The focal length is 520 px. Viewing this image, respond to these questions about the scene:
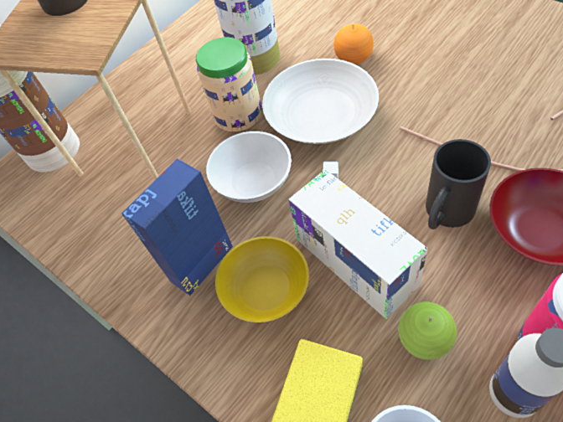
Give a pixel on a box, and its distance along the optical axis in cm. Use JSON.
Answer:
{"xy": [180, 226], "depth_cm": 58.2}

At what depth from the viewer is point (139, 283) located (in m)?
0.691

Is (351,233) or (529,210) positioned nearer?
(351,233)

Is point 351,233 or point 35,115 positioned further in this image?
point 35,115

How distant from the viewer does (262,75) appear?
881 millimetres

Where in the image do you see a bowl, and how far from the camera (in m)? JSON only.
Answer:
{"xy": [551, 216], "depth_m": 0.659}

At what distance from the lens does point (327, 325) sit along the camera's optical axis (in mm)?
624

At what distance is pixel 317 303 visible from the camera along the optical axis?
64.1 centimetres

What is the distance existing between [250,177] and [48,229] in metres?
0.303

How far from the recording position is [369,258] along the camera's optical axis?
55.8 cm

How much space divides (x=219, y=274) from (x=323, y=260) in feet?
0.436

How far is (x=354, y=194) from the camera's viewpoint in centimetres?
60.5

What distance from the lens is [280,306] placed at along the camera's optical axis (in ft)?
2.094

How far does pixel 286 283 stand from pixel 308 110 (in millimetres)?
299

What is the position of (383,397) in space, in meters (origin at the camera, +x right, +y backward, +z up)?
(0.112, -0.570, -0.205)

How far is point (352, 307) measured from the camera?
632 millimetres

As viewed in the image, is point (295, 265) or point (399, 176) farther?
point (399, 176)

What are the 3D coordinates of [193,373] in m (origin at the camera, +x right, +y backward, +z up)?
(-0.103, -0.614, -0.191)

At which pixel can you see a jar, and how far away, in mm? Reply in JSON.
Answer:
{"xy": [229, 84], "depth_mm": 730}

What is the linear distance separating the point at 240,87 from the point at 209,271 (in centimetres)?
26.5
